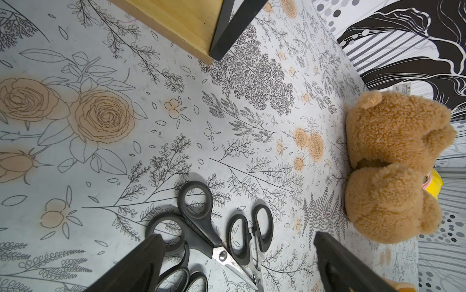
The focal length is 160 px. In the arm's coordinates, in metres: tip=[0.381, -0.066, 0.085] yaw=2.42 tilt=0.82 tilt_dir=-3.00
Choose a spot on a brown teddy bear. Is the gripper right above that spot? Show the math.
Brown teddy bear: pixel (400, 131)
Where the gripper would land: (194, 213)
Offset right in the picture ≈ 0.296 m
Offset up in the picture ≈ 0.090 m
Picture right, in the arm's axes = (cos(yaw), sin(yaw)) = (cos(2.42), sin(2.42)) = (-0.751, 0.661)
Picture up, in the arm's axes = (-sin(yaw), cos(yaw)) = (-0.661, -0.751)
Move = offset right × picture right + offset up × picture up = 0.296 × (-0.751, 0.661) + 0.090 × (-0.661, -0.751) = (-0.282, 0.128) m
Goal = tip + move = (0.381, -0.066) + (-0.282, 0.128) = (0.099, 0.062) m
Distance to move = √((-0.282)² + 0.128²) = 0.310 m
Lined up (within 0.02 m)? 0.310 ≥ 0.02, so no
